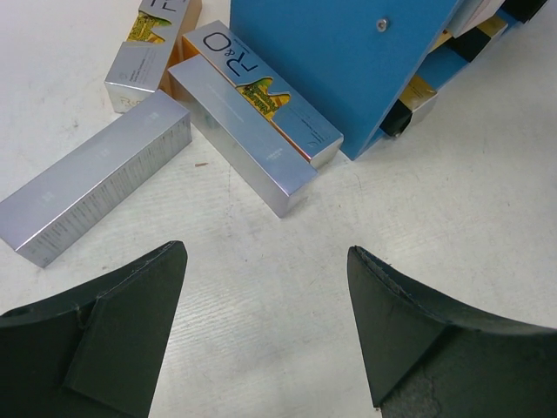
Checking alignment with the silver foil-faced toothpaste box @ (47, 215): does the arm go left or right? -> Should be left.
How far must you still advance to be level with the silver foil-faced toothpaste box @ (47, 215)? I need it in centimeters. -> 6.6 centimeters along the approach axis.
